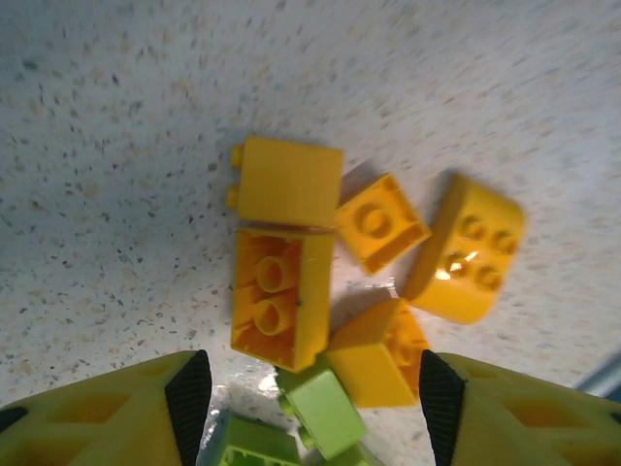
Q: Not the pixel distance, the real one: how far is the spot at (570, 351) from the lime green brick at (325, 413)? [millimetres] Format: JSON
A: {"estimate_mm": 138}
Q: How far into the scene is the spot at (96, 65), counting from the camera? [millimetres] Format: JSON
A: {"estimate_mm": 142}
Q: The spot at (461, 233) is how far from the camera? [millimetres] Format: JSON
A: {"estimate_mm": 154}
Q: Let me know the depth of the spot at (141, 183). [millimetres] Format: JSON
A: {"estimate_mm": 149}
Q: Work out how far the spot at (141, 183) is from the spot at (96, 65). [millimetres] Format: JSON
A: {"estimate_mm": 47}
